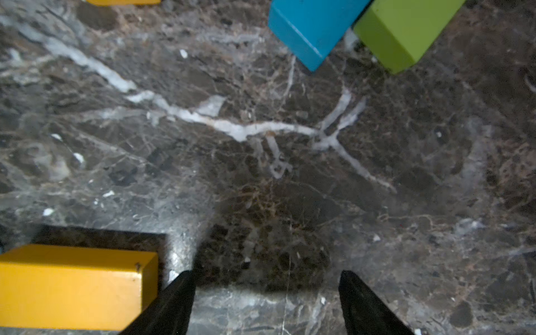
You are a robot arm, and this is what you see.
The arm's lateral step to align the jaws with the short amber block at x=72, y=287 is 0.082 meters to the left.
